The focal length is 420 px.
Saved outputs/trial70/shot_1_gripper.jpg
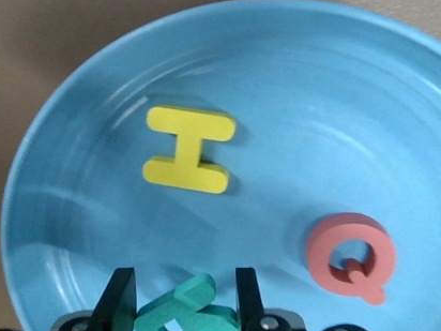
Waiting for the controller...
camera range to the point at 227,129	14.5 centimetres.
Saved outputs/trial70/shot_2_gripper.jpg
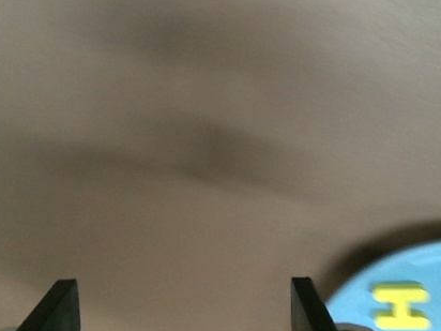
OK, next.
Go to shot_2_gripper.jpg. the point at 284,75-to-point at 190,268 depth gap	5.8 centimetres.
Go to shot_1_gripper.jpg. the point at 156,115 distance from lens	14.5 centimetres.
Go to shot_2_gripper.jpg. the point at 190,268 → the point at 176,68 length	14.1 centimetres.
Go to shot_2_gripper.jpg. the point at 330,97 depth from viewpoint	24.1 centimetres.
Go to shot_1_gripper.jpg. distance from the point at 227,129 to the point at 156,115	2.5 centimetres.
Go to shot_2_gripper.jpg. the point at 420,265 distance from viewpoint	26.5 centimetres.
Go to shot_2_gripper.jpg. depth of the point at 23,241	31.6 centimetres.
